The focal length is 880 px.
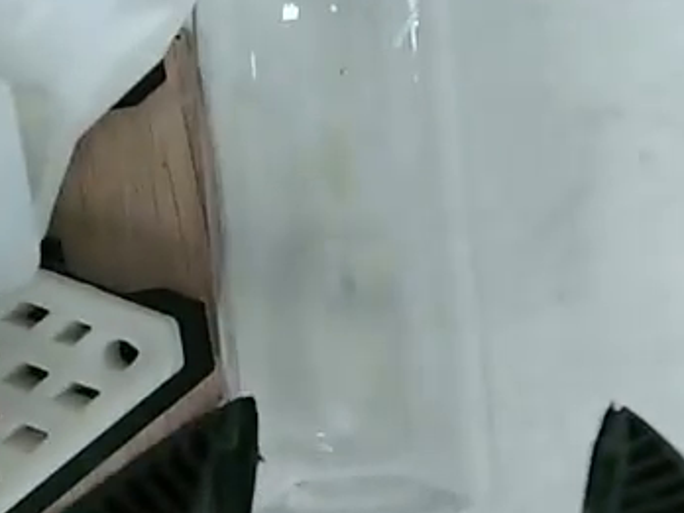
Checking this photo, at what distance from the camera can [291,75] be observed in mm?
181

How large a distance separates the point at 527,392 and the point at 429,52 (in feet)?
0.232

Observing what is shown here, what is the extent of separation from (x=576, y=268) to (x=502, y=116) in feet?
0.110

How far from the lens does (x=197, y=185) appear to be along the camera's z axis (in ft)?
0.588

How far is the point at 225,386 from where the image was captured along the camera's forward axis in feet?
0.580

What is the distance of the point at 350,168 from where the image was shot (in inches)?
7.08

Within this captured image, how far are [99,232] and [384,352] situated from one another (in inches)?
2.46

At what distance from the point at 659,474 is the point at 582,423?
2.48 inches

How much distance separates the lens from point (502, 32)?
18.0 cm

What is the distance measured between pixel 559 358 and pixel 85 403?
0.299 feet

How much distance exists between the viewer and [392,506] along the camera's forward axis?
0.176 meters

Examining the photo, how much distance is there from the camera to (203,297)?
177 mm

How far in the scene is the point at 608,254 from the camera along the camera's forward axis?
177 millimetres

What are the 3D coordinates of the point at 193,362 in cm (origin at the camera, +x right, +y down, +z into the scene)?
(-2.8, 2.0, 16.4)

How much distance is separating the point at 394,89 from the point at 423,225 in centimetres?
2.8

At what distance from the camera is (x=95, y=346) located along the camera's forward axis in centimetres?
15.7

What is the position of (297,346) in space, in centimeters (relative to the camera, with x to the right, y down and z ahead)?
(-0.9, 1.8, 17.8)

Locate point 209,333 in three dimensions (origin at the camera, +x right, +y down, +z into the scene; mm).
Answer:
(-26, 15, 169)
